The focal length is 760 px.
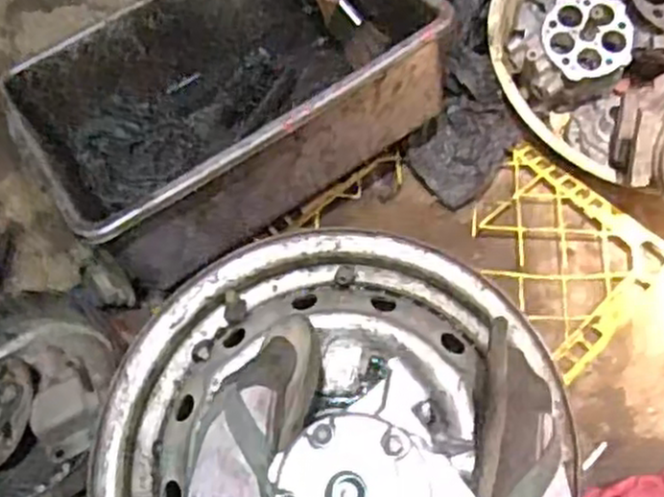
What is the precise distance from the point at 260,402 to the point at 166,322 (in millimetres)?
154

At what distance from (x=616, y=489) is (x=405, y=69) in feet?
1.368

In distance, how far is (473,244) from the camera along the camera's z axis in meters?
0.785

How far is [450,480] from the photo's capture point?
17.87 inches

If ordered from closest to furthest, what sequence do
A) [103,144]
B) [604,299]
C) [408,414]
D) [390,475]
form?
[390,475]
[408,414]
[604,299]
[103,144]

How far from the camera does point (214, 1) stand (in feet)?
2.786

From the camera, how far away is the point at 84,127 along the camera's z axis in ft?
2.723

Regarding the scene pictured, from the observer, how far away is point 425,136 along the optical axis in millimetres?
817

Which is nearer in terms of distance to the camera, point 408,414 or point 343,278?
point 408,414

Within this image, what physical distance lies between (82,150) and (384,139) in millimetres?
328

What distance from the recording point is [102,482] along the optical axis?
22.95 inches

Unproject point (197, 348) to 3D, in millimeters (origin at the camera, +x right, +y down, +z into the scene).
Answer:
(-112, 83, 645)

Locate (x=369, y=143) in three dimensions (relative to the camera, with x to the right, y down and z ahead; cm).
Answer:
(3.7, -10.2, 73.1)

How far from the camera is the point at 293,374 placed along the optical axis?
20.88 inches

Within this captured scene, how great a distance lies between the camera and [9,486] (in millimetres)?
703

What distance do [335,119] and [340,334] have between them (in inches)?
7.81

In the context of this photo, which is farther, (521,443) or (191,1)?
(191,1)

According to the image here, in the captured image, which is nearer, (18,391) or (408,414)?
(408,414)

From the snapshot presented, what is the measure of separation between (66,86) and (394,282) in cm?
41.8

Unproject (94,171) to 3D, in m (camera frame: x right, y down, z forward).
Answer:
(-0.250, -0.082, 0.814)

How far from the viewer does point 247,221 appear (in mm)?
705

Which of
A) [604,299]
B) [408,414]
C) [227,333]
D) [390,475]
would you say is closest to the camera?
[390,475]

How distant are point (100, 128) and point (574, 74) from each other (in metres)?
0.505
